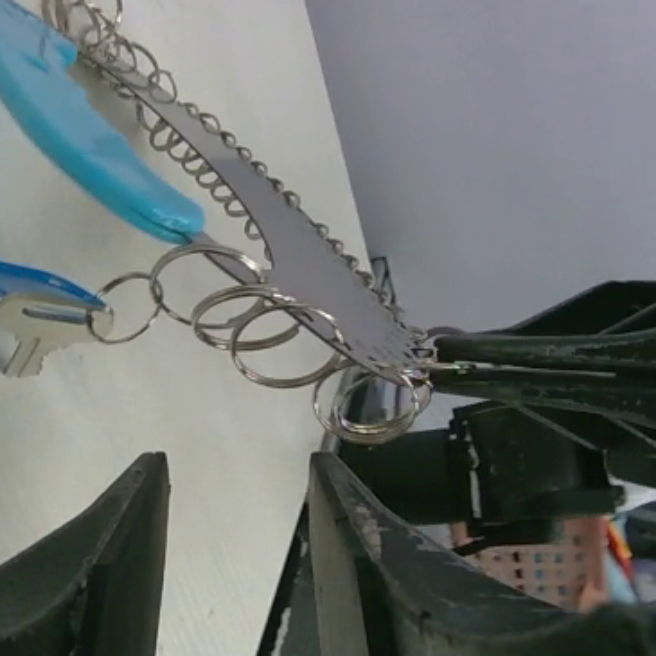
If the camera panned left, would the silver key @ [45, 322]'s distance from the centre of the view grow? no
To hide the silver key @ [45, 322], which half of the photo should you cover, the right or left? left
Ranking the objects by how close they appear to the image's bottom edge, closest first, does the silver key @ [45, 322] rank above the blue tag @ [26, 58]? yes
